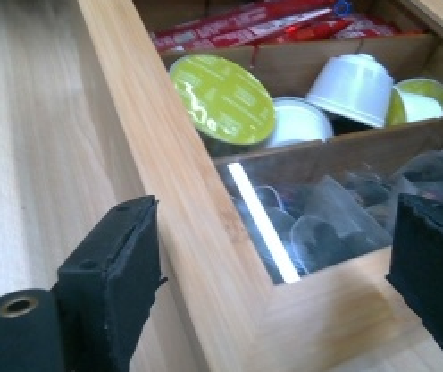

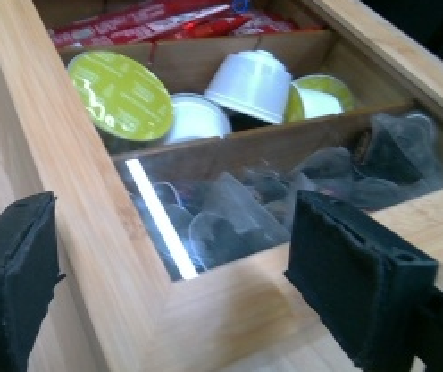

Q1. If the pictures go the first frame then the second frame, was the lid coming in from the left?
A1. No.

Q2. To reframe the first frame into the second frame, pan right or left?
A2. Right.

